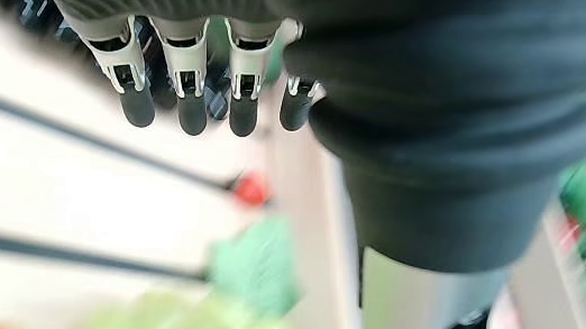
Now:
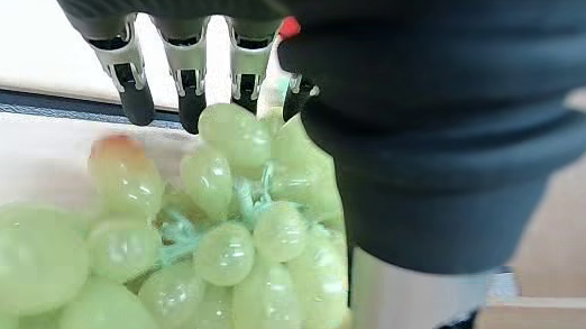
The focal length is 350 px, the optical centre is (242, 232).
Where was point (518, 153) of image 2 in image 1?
on the gripper
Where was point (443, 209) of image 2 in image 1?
on the gripper
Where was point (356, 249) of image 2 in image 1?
on the gripper
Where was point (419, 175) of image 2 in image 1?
on the gripper
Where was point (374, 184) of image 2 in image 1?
on the gripper
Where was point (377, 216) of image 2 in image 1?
on the gripper
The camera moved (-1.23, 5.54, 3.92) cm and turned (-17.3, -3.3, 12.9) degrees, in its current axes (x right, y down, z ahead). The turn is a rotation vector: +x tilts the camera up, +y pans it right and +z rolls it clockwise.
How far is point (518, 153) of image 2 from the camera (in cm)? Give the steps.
In image 1: it moves with the camera, so can't triangulate
Depth ≈ 5.2 cm
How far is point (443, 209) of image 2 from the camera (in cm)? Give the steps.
In image 1: it moves with the camera, so can't triangulate
Depth ≈ 5.9 cm
